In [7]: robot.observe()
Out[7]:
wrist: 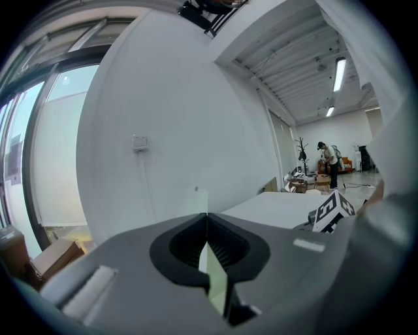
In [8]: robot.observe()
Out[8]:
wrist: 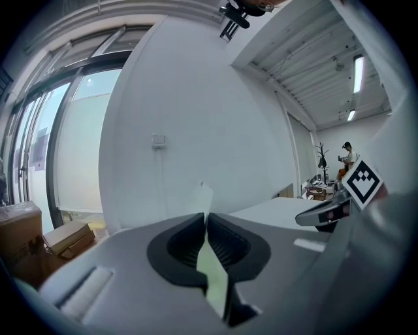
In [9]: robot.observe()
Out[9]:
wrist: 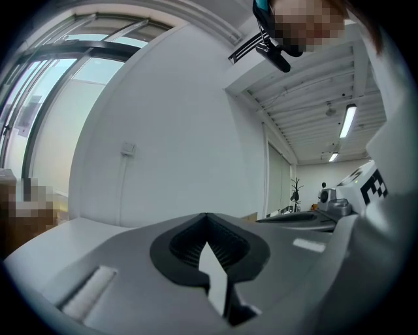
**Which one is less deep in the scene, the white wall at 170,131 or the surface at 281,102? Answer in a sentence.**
Between the white wall at 170,131 and the surface at 281,102, the lens is nearest to the white wall at 170,131.

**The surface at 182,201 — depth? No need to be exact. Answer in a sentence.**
The surface at 182,201 sits 72 centimeters from the camera.

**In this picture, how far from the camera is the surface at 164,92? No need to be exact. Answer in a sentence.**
Relative to the camera, the surface at 164,92 sits at a depth of 71 centimeters.

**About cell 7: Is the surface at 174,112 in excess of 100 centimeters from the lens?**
No

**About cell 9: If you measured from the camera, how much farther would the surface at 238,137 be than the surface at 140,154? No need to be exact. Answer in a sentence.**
Seen from the camera, the surface at 238,137 lies further off than the surface at 140,154 by about 63 centimeters.

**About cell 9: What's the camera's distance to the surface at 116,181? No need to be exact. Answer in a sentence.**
The range from the camera to the surface at 116,181 is 49 centimeters.

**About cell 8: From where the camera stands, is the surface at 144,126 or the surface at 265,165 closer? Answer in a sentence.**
In the comparison between the surface at 144,126 and the surface at 265,165, the closer to the camera is the surface at 144,126.

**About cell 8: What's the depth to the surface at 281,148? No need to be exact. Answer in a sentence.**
The surface at 281,148 is at a depth of 113 centimeters.

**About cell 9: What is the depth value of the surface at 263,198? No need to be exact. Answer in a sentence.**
The camera's distance to the surface at 263,198 comes out to 150 centimeters.

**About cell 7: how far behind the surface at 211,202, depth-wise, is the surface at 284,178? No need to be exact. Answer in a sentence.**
Depth-wise, the surface at 284,178 exceeds the surface at 211,202 by 148 centimeters.

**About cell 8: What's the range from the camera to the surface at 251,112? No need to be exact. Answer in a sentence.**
Measured from the camera, the surface at 251,112 is 95 centimeters away.

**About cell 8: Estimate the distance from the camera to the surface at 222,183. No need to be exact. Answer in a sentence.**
The camera's distance to the surface at 222,183 comes out to 69 centimeters.

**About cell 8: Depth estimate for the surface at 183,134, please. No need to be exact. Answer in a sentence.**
Along the camera's viewing axis, the surface at 183,134 is 63 centimeters out.

